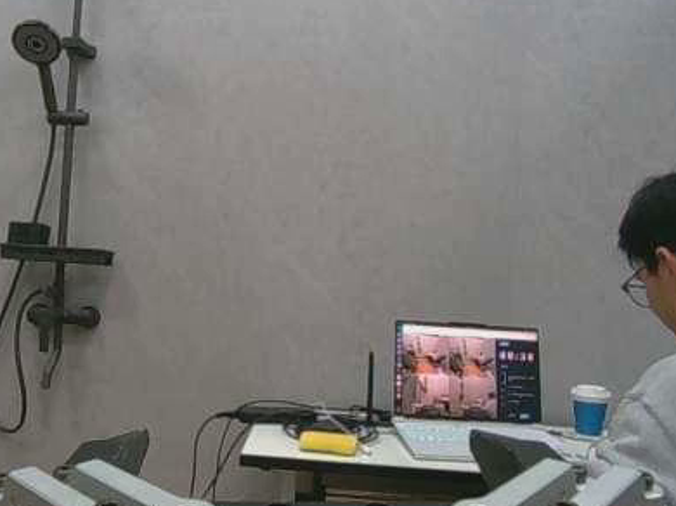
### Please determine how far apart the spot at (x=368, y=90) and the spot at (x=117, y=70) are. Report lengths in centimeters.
About 68.1 centimeters

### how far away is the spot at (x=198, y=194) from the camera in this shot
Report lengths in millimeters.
About 1809 millimeters

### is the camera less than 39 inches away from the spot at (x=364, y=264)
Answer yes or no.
No

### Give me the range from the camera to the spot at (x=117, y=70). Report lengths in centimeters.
About 181.9 centimeters

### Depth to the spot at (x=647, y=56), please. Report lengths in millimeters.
About 1852 millimeters

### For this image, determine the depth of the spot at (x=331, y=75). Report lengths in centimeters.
About 183.1 centimeters

